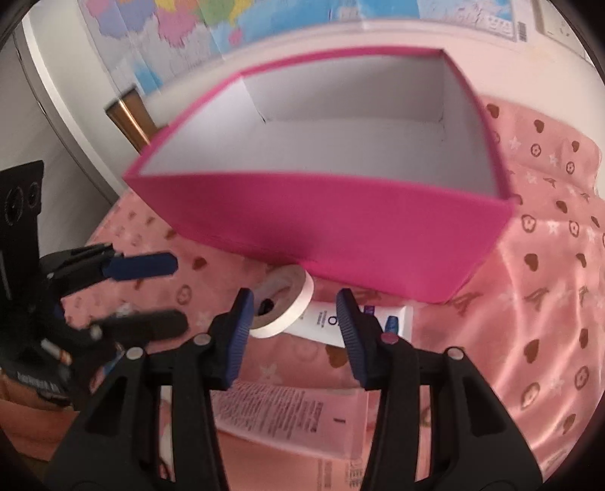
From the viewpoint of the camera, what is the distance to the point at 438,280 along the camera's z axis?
10.9 cm

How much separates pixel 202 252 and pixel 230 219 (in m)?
0.100

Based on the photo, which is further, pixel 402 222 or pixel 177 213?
pixel 177 213

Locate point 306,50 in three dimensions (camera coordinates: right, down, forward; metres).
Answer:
(0.019, -0.266, 0.253)

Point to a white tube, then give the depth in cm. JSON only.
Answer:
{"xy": [325, 320], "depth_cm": 13.7}

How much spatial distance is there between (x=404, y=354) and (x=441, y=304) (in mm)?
93

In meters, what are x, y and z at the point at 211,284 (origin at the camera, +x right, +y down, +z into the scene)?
(-0.075, 0.044, 0.202)

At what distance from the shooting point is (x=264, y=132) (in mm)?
334

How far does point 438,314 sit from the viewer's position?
0.129 m

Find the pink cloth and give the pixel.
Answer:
(548, 302)

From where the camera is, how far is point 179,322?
10.4cm

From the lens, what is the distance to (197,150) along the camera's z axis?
26.7 cm

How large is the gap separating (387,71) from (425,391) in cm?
31.2

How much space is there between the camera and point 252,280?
19.3 cm

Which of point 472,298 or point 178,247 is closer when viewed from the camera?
point 472,298

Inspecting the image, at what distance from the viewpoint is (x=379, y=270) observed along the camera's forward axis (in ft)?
0.421

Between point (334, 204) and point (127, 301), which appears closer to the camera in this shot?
point (334, 204)

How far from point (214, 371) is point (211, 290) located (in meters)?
0.143

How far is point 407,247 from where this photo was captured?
9.7 centimetres
